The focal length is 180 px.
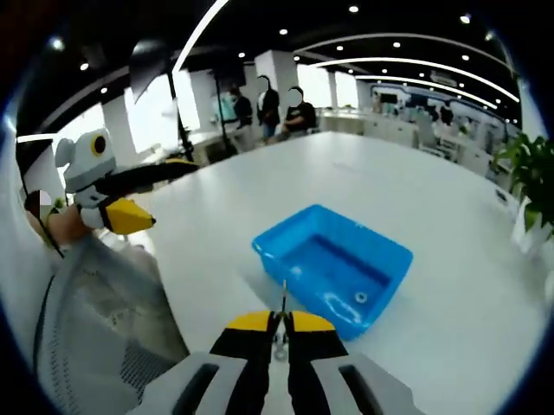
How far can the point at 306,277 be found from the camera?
234 millimetres

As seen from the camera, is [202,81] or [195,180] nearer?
[195,180]

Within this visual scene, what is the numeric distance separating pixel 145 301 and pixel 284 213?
11.88 inches

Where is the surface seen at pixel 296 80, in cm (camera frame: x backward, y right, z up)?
(-321.6, 39.8, 319.6)

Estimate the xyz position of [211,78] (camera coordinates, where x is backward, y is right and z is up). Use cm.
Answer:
(-142.6, -72.8, 156.1)

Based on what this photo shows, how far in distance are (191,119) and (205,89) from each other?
81.7 cm

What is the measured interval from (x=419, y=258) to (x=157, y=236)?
528 mm

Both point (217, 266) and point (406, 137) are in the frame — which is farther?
point (406, 137)

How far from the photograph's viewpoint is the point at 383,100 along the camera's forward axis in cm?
374.4

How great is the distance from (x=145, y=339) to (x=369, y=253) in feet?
1.05

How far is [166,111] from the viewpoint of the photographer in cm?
68.4

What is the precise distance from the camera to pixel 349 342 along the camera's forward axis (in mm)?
154

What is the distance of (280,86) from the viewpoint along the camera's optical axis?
3.09 m

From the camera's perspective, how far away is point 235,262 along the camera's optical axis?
276mm

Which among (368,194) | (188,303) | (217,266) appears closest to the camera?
(188,303)

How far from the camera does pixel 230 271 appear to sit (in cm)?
26.1

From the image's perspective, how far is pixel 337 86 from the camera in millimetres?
4672

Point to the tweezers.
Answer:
[283,298]
